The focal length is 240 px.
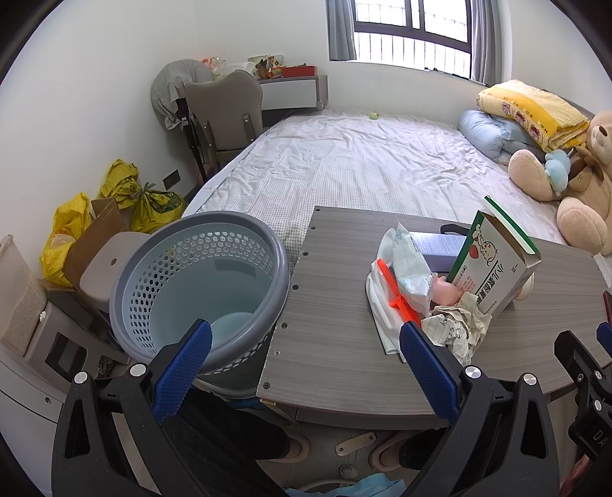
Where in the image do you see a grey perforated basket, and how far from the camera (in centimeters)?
(199, 283), 43.0 centimeters

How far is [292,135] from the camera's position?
3.233ft

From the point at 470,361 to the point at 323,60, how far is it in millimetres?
1875

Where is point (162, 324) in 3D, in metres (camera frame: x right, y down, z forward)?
(-0.256, 0.122, 0.349)

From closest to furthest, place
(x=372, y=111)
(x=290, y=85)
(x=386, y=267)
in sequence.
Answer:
(x=386, y=267), (x=290, y=85), (x=372, y=111)

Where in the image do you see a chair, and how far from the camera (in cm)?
(226, 111), 105.2 cm

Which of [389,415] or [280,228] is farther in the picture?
[280,228]

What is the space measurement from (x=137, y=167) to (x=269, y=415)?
1.48 metres

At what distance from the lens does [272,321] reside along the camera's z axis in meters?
0.24

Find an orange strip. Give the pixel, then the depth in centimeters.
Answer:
[399,299], 22.9 centimeters

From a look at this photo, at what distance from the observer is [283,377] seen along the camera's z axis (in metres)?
0.21

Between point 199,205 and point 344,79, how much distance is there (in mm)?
1467

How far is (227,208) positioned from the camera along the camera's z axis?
58.4 centimetres

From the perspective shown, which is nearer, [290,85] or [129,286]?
[129,286]

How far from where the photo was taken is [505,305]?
0.555 ft

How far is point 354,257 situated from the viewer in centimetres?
31.7

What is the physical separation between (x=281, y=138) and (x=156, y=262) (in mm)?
839

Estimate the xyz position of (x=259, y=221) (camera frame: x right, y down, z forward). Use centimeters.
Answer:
(-6.9, -5.0, 34.0)

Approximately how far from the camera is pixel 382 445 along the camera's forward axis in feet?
1.76

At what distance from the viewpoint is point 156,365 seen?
0.07 meters
